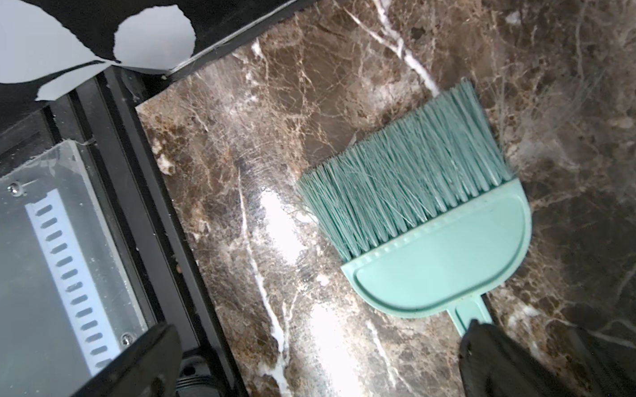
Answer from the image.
how far is the spot at pixel (62, 103) from the spot at pixel (622, 140) in real life
Give it in m. Leave out the unit.
0.397
Can you tell how far the spot at pixel (62, 103) is from the camera (m)? Leave out the unit.
0.244
Which is nearer to the camera, would you say: the spot at pixel (191, 127) or the spot at pixel (622, 140)?
spot at pixel (622, 140)
Let me know the depth of the spot at pixel (547, 201). Give it in m. Leave out the unit.
0.185
